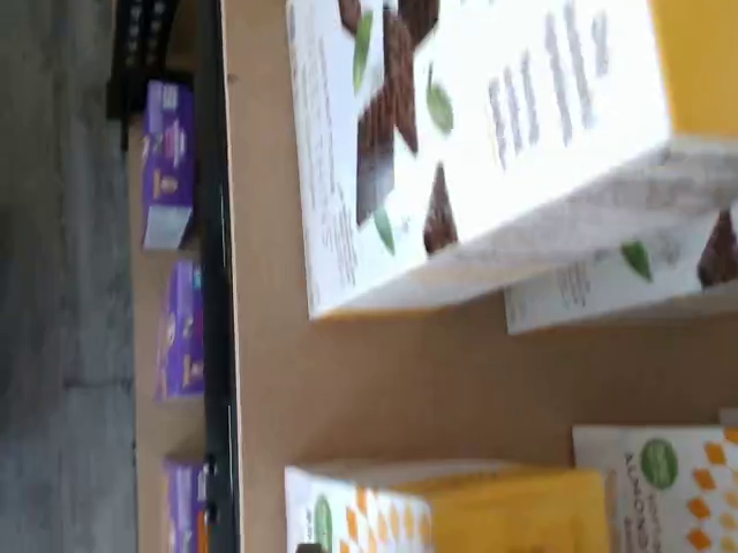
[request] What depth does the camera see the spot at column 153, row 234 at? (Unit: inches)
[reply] around 33.0 inches
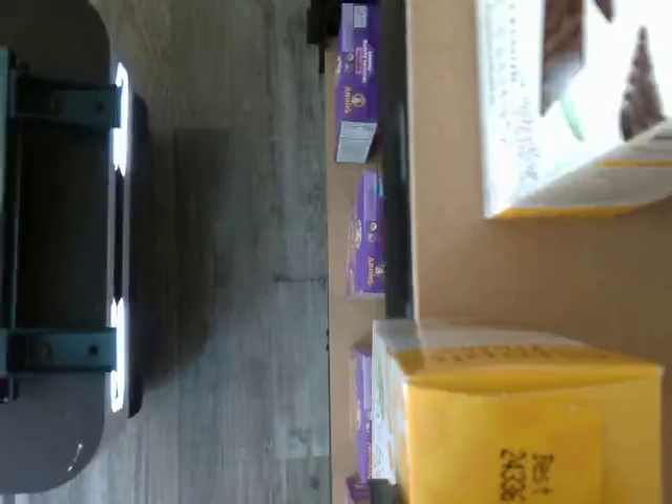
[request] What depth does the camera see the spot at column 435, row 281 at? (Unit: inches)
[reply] around 10.2 inches
